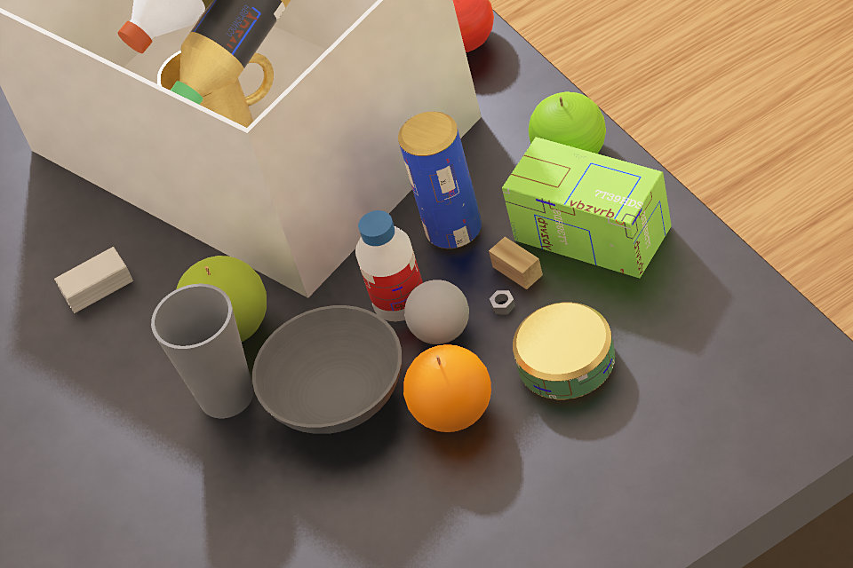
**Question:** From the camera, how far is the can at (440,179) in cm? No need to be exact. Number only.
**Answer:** 186

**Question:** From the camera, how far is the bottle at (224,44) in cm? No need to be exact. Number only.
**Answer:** 196

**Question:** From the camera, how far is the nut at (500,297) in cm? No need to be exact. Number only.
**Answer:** 188

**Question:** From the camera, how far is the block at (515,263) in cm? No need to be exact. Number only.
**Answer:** 188

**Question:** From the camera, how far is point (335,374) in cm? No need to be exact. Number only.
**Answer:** 186

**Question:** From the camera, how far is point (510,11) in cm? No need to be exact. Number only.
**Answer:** 344

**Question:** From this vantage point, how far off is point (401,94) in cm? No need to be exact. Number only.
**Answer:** 192

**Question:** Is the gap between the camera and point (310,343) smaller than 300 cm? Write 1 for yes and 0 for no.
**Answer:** 1

